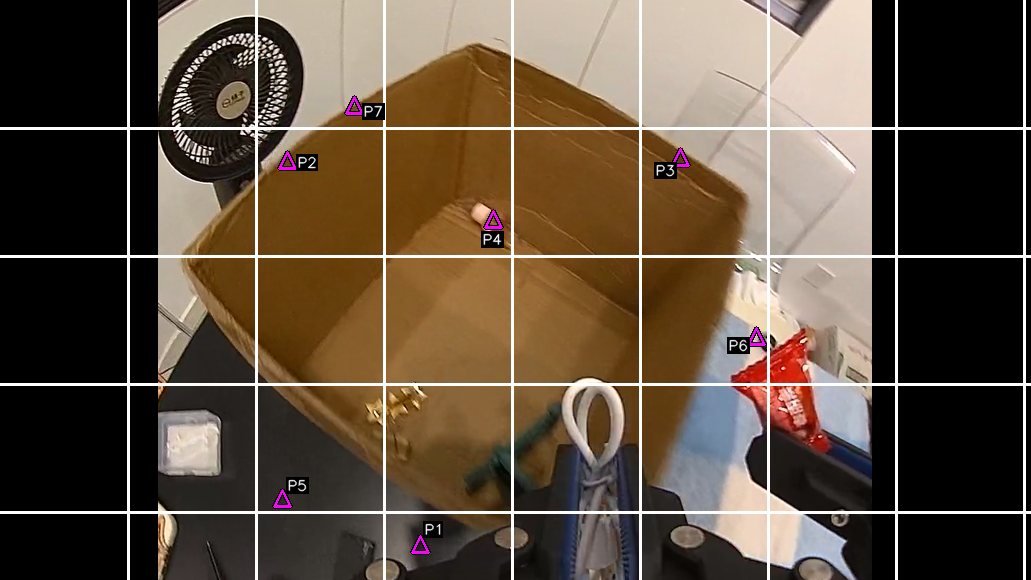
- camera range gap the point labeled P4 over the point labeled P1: 16 centimetres
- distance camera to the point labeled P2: 22 centimetres
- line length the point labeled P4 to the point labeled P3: 22 centimetres
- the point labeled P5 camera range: 30 centimetres
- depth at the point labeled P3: 30 centimetres
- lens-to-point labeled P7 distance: 25 centimetres
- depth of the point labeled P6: 47 centimetres
